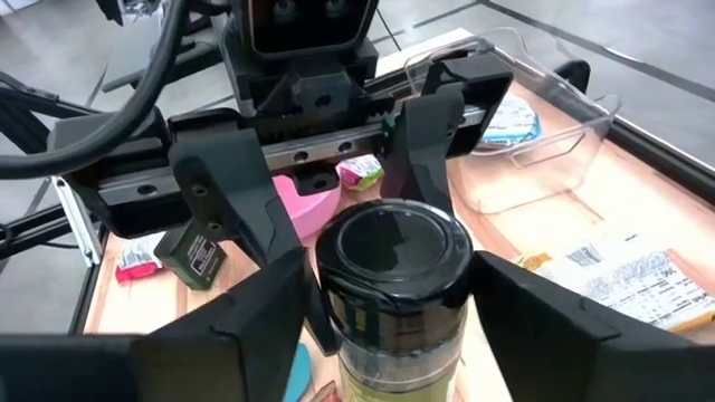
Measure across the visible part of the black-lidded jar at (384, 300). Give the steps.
Physical size ≈ 3.6 cm
Edges: (329, 300), (465, 300)
Size in pixels = 465 - 329 = 136 px
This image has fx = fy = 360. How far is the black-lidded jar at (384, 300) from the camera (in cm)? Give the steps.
Distance from the camera = focal length · physical size / size in pixels = 360 · 3.6 / 136 = 9.5 cm
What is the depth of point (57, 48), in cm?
383.2
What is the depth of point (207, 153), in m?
0.119
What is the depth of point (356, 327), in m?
0.095
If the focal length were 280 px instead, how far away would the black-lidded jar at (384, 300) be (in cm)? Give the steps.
Distance from the camera = focal length · physical size / size in pixels = 280 · 3.6 / 136 = 7.4 cm
